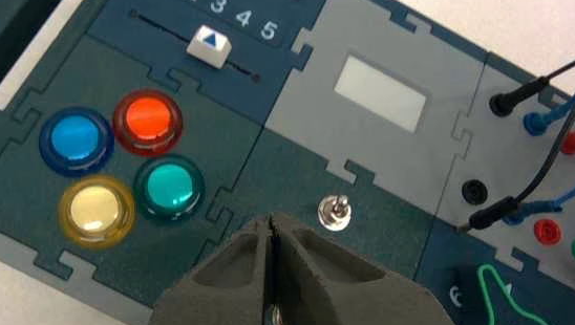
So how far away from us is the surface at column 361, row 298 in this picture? About 3.3 inches from the camera.
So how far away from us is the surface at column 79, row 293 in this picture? About 7.4 inches from the camera.
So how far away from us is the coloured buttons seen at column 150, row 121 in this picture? About 8.0 inches from the camera.
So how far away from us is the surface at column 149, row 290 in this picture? About 7.7 inches from the camera.
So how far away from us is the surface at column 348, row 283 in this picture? About 3.6 inches from the camera.
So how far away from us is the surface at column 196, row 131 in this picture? About 8.6 inches from the camera.
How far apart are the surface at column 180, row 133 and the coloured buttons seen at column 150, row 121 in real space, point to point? About 0.7 inches, straight-line.
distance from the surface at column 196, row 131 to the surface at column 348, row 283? Close to 5.7 inches.
